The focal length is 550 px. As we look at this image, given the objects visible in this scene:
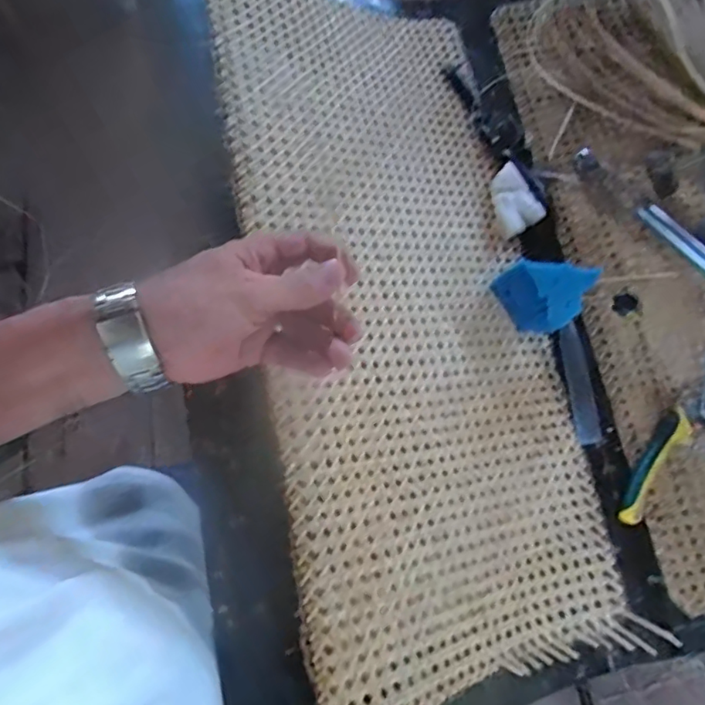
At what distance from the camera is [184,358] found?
332 mm

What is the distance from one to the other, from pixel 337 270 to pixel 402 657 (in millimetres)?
285

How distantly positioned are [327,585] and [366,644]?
4.9 cm

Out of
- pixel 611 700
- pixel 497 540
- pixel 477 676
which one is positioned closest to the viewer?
pixel 477 676

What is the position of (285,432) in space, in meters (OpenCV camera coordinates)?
(-0.051, 0.061, 0.421)

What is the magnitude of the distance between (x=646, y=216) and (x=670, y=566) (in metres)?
0.35

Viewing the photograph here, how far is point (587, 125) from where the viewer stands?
2.065 feet

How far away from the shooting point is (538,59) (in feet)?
2.13

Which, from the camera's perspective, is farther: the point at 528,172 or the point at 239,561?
the point at 528,172

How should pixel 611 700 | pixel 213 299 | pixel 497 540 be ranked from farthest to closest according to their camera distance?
pixel 611 700
pixel 497 540
pixel 213 299

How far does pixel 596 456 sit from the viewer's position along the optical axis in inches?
21.28

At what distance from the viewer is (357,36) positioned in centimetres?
60.8

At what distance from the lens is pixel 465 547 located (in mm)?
462

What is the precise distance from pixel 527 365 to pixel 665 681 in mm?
988

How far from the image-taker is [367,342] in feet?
1.58

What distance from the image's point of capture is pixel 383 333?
1.609ft

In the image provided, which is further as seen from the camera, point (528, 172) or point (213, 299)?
point (528, 172)

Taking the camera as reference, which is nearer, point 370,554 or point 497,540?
point 370,554

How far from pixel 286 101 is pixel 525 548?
1.524ft

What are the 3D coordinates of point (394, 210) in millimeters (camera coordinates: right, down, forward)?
(41, -138, 542)

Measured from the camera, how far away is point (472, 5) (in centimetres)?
67.7

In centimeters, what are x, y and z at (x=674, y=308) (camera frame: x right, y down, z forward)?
(33.0, -4.5, 57.0)

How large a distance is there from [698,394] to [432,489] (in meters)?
0.29
